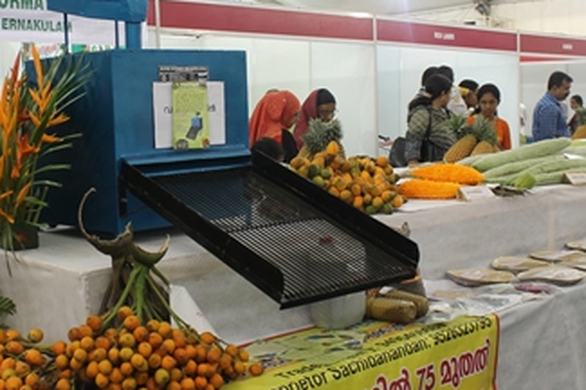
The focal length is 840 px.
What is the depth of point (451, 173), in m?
3.193
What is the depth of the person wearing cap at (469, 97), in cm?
680.1
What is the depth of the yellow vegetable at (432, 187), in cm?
304.3
